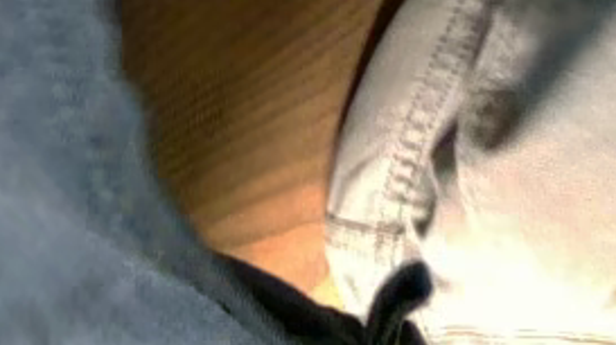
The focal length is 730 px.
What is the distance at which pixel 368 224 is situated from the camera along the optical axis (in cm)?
23.4

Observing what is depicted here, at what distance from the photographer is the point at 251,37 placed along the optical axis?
22.8cm

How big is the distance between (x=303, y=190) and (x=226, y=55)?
5.3 centimetres

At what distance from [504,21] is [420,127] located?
4.0 centimetres

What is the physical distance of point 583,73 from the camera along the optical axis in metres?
0.178

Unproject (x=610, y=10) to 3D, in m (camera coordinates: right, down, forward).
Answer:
(0.073, -0.039, 0.168)

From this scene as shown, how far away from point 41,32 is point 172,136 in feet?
0.206

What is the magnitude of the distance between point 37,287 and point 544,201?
0.153 meters

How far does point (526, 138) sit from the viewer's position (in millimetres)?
192

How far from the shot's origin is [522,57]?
18.5cm

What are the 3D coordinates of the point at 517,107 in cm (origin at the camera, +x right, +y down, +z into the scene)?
(5.6, -1.7, 19.0)

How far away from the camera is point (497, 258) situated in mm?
211

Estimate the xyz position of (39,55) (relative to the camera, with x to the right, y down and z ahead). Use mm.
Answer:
(-78, -35, 219)

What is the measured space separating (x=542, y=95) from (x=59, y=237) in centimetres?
14.8

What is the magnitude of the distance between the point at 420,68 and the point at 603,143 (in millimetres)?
53

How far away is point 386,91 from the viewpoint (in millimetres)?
211

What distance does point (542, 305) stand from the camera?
22.2 centimetres

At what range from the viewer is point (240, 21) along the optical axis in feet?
0.743
